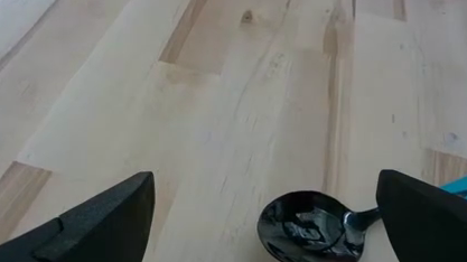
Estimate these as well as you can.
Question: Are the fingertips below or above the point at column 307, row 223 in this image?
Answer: Above

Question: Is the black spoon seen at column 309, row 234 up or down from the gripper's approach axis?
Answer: Down

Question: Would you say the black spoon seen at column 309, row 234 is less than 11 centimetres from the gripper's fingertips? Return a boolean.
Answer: True

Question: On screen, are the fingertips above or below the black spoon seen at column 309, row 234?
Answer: Above

